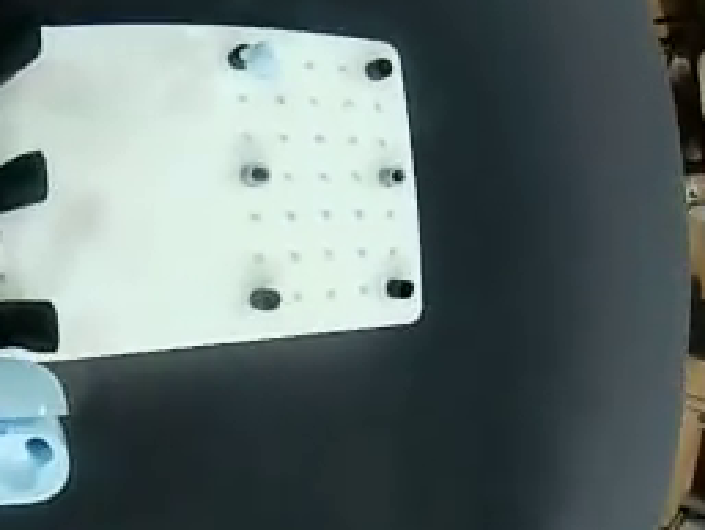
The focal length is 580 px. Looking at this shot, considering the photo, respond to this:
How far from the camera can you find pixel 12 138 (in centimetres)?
21.9

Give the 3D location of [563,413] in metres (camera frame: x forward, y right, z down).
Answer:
(0.419, 0.169, 0.101)

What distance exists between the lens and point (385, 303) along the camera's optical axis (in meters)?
0.318

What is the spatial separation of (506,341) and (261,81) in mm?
223

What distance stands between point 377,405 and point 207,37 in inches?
8.47

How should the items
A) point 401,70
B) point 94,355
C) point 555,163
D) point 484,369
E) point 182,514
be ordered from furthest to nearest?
point 555,163
point 484,369
point 401,70
point 182,514
point 94,355

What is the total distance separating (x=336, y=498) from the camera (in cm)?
31.5

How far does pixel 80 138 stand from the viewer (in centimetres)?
23.5

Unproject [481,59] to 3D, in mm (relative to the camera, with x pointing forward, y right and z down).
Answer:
(370, 95, -137)

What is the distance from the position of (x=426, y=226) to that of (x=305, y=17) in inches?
5.25

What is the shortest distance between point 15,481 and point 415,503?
27.6 centimetres

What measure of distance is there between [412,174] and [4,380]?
257 mm

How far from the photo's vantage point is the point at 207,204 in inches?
10.47

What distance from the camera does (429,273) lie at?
34.2 cm

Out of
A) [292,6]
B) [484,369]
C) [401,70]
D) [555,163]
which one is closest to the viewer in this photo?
[292,6]

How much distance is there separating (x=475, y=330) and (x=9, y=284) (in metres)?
0.270

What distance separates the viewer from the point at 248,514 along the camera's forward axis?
28.7 cm

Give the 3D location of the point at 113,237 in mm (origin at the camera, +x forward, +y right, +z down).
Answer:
(243, -105, -14)

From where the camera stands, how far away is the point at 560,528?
0.435m

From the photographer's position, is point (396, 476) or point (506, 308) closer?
point (396, 476)

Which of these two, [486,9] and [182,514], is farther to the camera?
[486,9]

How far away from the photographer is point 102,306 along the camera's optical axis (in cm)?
24.1
